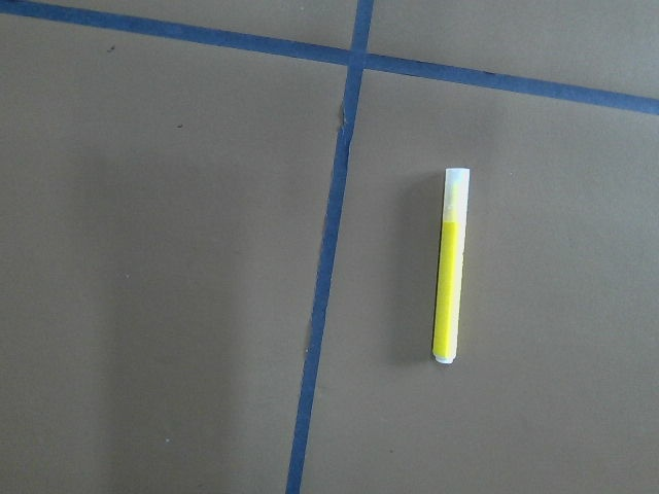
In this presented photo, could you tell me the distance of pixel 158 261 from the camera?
1.068 feet

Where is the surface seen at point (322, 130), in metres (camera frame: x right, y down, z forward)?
(-0.005, -0.077, 0.320)

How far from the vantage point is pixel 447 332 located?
1.070 feet

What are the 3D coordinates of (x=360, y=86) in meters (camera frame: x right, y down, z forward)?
(0.020, -0.106, 0.317)

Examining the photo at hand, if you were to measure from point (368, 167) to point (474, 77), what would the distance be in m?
0.09

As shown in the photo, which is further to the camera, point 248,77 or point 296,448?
point 296,448

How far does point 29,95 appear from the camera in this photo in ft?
1.02

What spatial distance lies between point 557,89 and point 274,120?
7.56 inches

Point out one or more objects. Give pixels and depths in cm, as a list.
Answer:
- yellow pen [450,265]: 32.3 cm

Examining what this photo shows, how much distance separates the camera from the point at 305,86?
31.6 cm

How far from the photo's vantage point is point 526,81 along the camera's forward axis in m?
0.32

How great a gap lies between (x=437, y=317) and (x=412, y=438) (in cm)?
9.2

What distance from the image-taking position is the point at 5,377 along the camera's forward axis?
13.01 inches

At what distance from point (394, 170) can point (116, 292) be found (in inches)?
8.19

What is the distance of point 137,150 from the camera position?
318 mm

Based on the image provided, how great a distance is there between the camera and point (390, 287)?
0.33m
